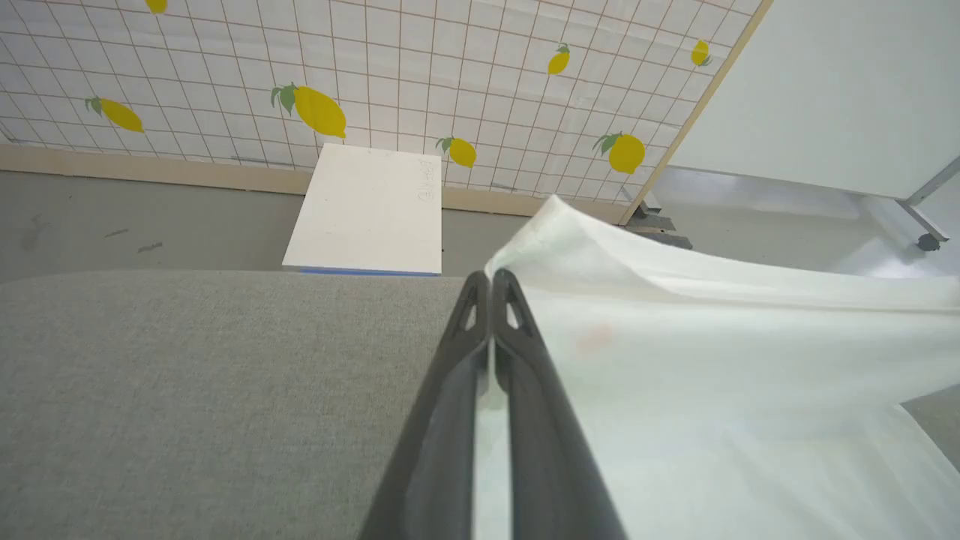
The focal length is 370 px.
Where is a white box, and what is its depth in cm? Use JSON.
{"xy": [367, 210], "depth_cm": 61.9}
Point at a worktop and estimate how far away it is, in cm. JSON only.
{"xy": [188, 375], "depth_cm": 20.6}
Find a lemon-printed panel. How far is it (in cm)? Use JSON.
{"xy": [450, 75], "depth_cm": 62.1}
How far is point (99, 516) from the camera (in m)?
0.156
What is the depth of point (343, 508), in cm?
17.4
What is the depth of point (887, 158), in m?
1.075
